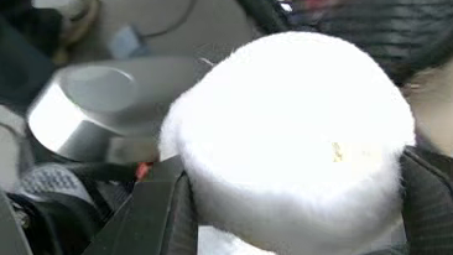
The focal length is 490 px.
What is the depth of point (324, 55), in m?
0.097
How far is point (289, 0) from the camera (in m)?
0.180
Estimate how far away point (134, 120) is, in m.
0.388
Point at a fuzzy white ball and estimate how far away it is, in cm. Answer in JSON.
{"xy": [290, 123], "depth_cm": 8.9}
